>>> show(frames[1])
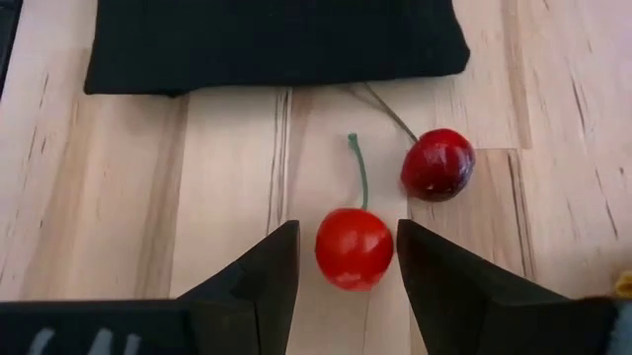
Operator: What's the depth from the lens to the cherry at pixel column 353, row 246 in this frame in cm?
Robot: 9.9 cm
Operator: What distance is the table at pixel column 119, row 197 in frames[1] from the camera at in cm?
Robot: 12.9 cm
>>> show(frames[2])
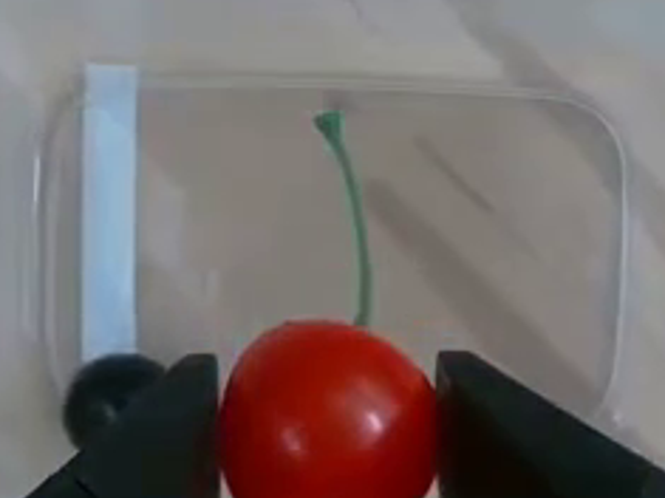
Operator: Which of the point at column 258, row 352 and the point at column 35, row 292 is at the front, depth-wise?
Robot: The point at column 258, row 352
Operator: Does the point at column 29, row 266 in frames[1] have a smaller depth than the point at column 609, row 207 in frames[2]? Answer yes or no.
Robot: Yes
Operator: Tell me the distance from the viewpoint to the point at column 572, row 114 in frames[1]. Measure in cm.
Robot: 11.4 cm
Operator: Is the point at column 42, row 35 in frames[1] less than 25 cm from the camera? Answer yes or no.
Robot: Yes
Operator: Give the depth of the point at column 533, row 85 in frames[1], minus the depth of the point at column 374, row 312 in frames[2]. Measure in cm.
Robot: -8.9 cm
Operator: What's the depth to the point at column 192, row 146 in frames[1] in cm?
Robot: 12.9 cm
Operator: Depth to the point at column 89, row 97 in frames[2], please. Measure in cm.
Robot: 20.1 cm
